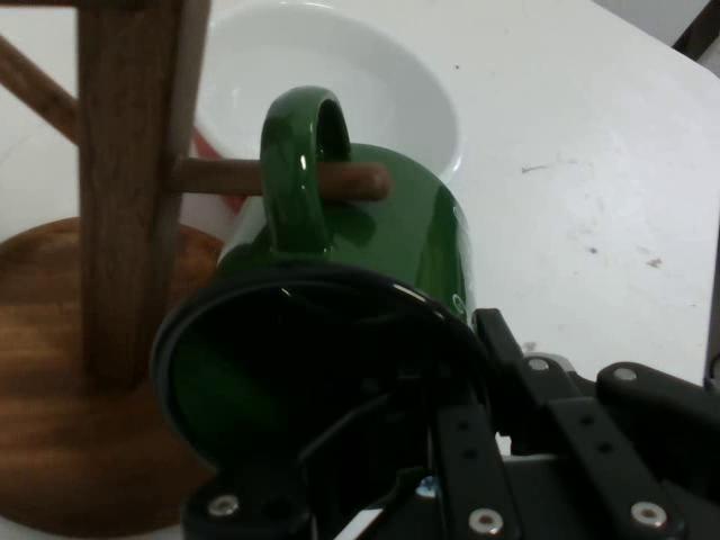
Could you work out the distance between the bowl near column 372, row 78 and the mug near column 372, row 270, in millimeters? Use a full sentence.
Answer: The distance from the bowl near column 372, row 78 to the mug near column 372, row 270 is 268 mm.
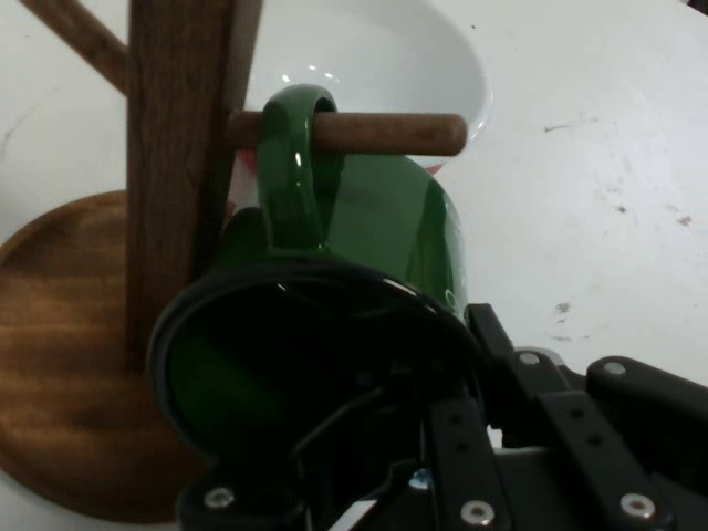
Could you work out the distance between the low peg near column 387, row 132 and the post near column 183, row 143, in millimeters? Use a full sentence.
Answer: The distance from the low peg near column 387, row 132 to the post near column 183, row 143 is 46 mm.
